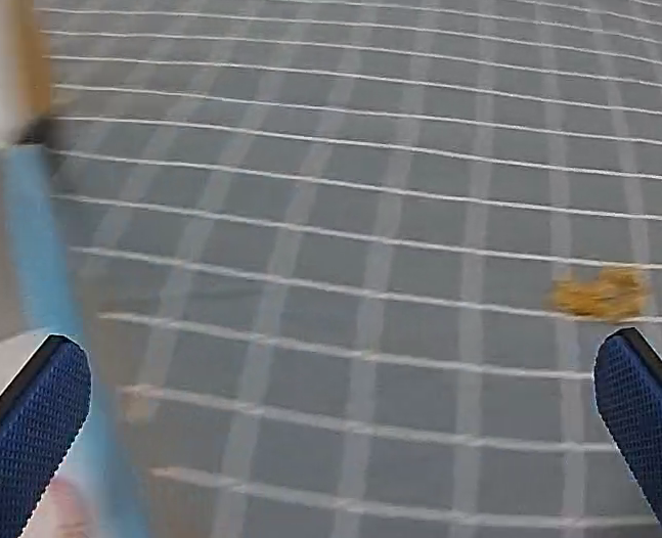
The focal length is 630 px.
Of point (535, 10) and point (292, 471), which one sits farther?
point (535, 10)

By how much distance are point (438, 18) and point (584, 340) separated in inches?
12.08

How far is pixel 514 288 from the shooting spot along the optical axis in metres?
0.319

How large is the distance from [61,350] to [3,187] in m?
0.156

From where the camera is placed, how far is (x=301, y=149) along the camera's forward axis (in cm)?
38.3

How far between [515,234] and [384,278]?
8.0 centimetres

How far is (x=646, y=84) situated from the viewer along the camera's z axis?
43.1 cm

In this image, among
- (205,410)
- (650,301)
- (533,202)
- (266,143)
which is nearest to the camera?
(205,410)

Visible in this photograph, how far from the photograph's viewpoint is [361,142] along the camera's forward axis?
386 millimetres

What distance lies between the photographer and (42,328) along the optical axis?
0.173 meters

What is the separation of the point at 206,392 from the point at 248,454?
3.7cm

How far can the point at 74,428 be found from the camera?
10.8 cm

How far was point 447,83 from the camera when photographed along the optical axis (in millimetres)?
428

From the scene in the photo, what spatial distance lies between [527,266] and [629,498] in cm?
13.6

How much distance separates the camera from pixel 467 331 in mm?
305

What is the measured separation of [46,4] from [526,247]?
0.471 meters

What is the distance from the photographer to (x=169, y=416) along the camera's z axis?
0.279 meters

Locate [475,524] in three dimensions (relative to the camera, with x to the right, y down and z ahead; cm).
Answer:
(6.0, 11.1, 25.1)

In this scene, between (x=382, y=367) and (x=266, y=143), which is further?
(x=266, y=143)

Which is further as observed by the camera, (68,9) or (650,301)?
(68,9)

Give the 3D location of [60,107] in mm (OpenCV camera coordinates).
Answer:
(-194, -110, 410)

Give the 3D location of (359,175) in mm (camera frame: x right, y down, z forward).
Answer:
(17, -55, 369)

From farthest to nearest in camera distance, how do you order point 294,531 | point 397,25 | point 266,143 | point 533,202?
point 397,25
point 266,143
point 533,202
point 294,531
